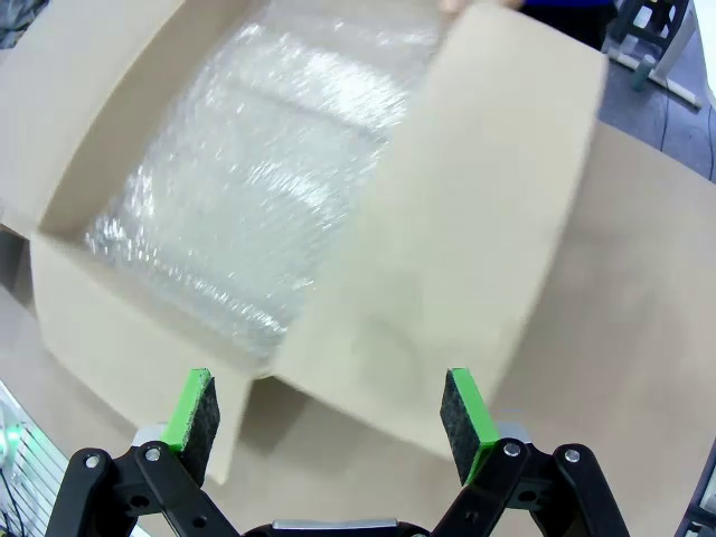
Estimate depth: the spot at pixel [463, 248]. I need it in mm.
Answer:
About 245 millimeters
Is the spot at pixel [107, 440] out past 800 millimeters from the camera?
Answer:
No
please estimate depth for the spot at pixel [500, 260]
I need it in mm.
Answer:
About 240 millimeters
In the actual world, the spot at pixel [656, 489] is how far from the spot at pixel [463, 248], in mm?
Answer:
About 301 millimeters
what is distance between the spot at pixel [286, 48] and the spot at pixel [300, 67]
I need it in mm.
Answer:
About 36 millimeters
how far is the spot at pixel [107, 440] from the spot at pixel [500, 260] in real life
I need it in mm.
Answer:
About 419 millimeters
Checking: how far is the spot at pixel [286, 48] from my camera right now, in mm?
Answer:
About 402 millimeters
